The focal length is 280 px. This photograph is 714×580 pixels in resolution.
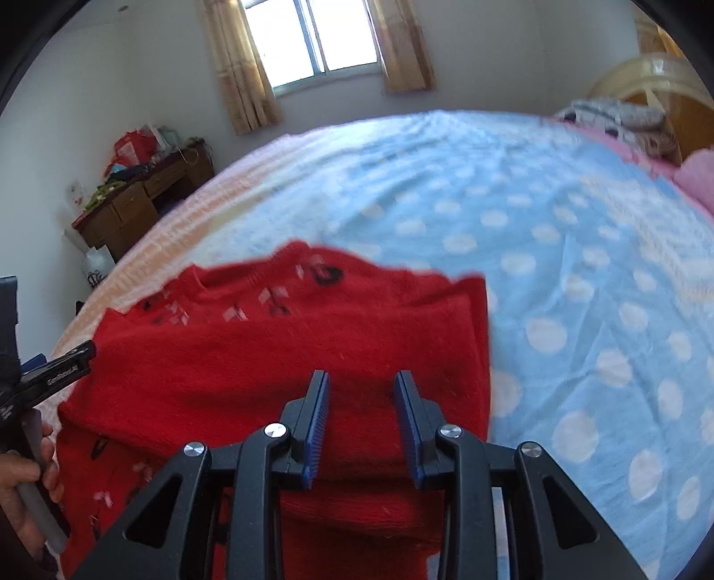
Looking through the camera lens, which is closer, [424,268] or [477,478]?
[477,478]

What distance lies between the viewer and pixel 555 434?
9.9cm

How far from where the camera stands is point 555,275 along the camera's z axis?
17.0cm

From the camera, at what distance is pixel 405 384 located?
0.10 metres

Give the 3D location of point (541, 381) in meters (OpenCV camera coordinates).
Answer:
(0.098, 0.041, 0.122)

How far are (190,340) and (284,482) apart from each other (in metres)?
0.15

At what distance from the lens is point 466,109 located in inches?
55.68

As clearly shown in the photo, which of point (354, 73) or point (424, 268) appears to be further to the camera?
point (354, 73)

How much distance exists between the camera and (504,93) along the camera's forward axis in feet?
4.11

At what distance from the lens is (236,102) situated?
1.41m

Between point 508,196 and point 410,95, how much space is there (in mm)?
1765

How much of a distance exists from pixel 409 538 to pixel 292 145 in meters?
1.02

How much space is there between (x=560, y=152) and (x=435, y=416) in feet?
1.96

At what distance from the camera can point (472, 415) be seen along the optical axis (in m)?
0.10

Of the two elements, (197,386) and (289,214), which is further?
(289,214)

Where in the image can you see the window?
[312,35]

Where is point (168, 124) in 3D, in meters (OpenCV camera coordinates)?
(-1.643, -1.560, 1.515)

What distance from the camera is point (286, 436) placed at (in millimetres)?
72
